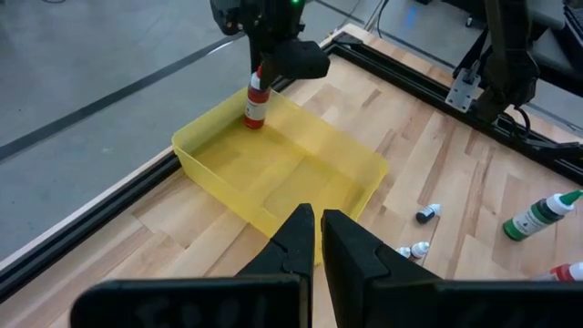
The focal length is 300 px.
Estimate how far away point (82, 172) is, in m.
1.328
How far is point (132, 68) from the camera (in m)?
1.835
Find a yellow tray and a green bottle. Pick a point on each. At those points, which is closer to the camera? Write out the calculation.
Yellow tray: pixel (282, 165), depth ~ 47.2 cm
Green bottle: pixel (547, 210), depth ~ 41.3 cm
Depths: 41.3 < 47.2
Closer: green bottle
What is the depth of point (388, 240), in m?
0.424
